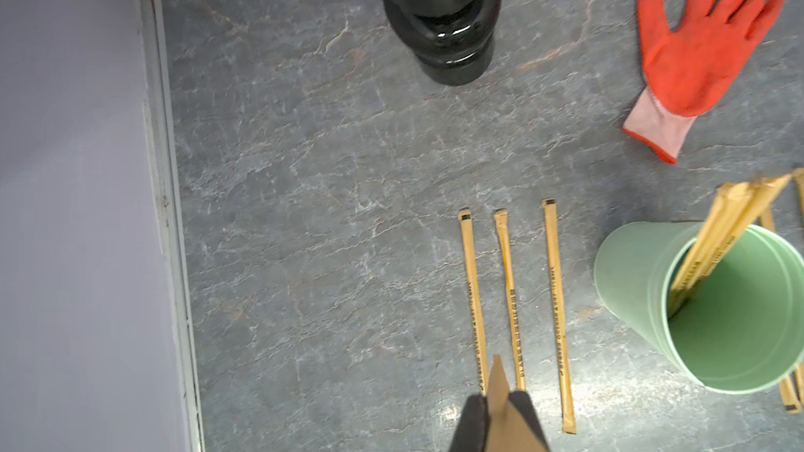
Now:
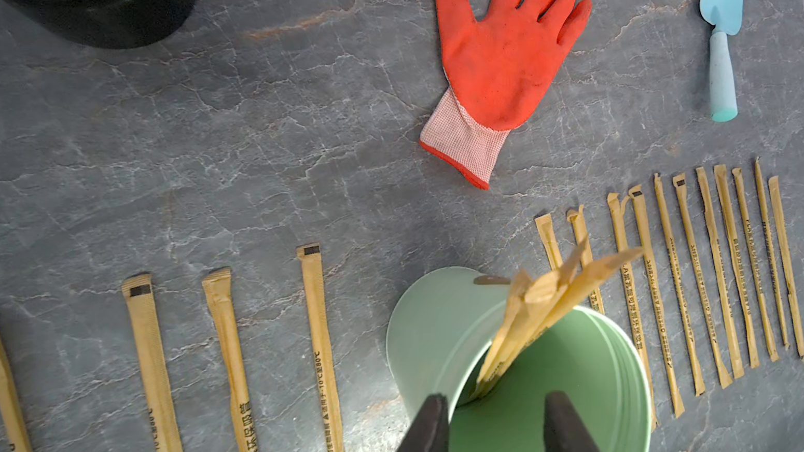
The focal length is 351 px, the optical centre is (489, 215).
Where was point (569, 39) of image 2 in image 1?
[758, 33]
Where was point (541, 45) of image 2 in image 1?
[729, 42]
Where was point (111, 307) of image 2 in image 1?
[452, 225]
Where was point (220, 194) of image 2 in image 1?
[502, 165]
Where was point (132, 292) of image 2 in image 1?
[462, 217]
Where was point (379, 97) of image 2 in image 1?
[595, 99]
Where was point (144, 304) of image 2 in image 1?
[468, 225]
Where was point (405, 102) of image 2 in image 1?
[612, 101]
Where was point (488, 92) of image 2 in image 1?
[678, 86]
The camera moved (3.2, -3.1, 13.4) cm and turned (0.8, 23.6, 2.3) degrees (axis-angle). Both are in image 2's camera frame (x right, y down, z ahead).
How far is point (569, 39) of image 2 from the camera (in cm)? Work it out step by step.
Match in image 1: (758, 33)
Lens distortion: small, but non-square pixels can throw off triangulation
Depth ≈ 32.5 cm
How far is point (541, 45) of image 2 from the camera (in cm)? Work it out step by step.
Match in image 1: (729, 42)
Lens distortion: small, but non-square pixels can throw off triangulation
Depth ≈ 31.3 cm
